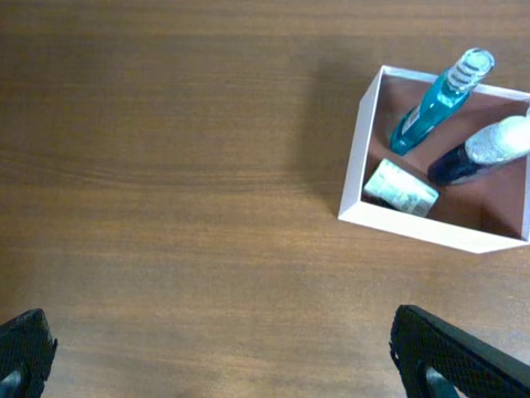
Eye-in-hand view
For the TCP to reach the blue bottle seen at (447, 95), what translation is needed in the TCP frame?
0.246 m right / 0.002 m up / 0.338 m forward

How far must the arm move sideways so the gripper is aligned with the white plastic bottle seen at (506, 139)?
0.309 m right

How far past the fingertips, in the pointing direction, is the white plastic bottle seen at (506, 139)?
about 0.312 m

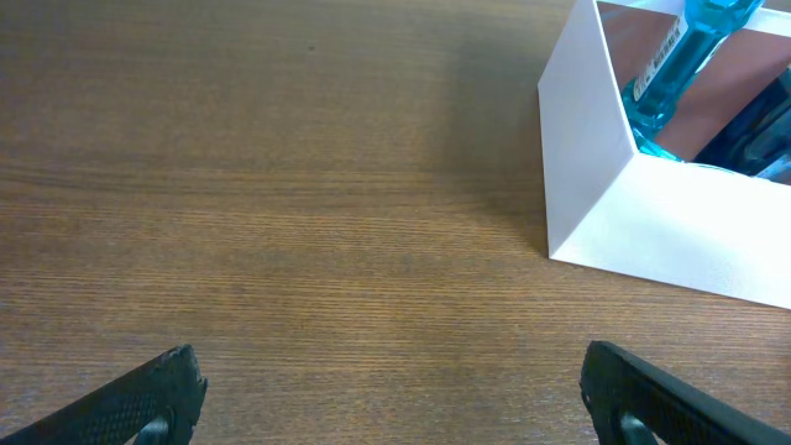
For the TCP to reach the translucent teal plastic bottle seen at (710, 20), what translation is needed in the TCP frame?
0.187 m right / 0.077 m up / 0.197 m forward

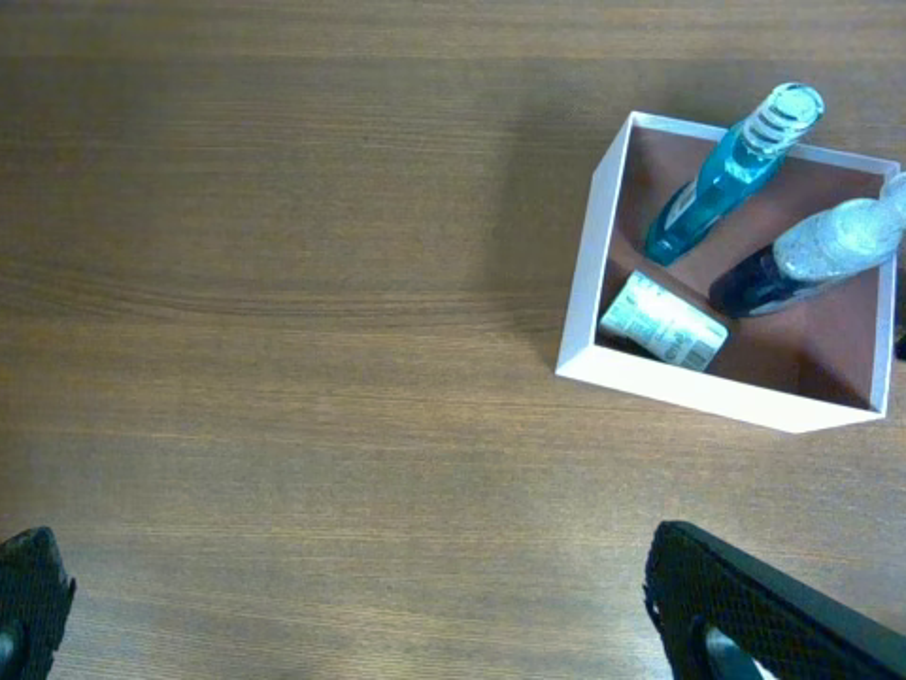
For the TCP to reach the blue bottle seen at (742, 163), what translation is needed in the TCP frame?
0.247 m right / 0.001 m up / 0.339 m forward

